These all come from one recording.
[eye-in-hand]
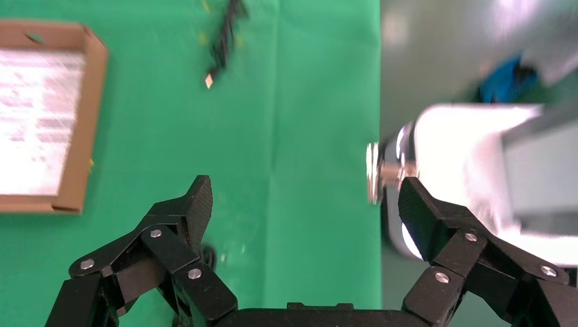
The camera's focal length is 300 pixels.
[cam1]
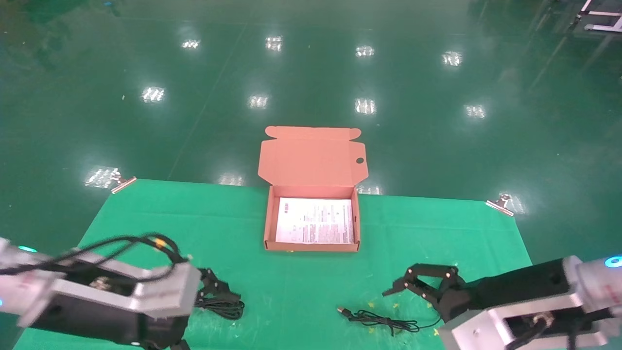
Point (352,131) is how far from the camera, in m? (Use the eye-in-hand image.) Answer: 0.418m
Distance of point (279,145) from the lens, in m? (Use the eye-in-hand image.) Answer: 0.406m
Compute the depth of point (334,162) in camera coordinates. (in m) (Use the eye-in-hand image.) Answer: 0.406m
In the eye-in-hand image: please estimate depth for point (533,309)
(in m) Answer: 0.086m
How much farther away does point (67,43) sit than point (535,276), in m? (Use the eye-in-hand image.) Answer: 0.313m
